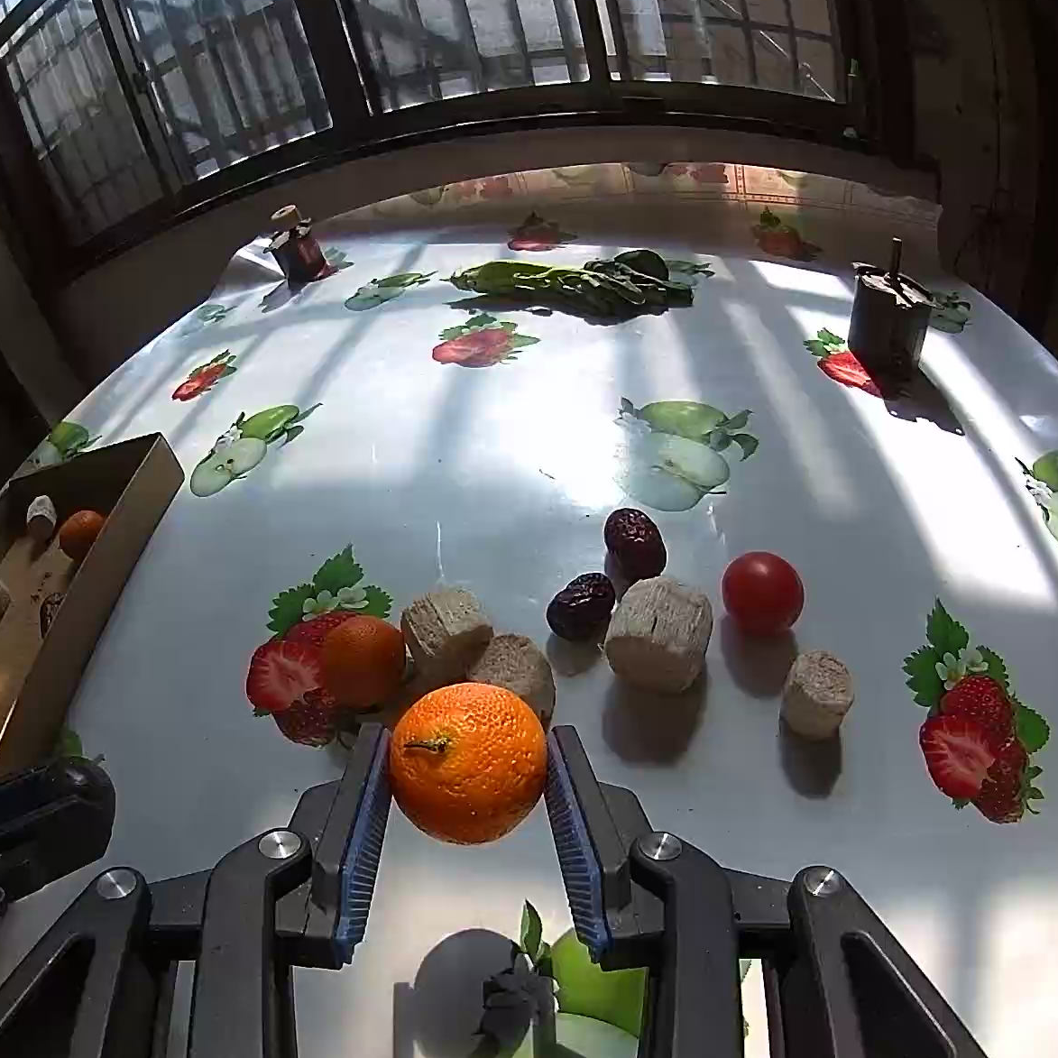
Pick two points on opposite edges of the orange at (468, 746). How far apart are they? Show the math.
True size ≈ 3.6 cm
Endpoints: (460, 844), (475, 681)
Size in the image = sqrt((475 - 460)^2 + (844 - 681)^2) = 164 px
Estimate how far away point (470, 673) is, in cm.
18.1
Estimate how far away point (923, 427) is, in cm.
23.1
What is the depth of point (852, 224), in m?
0.372
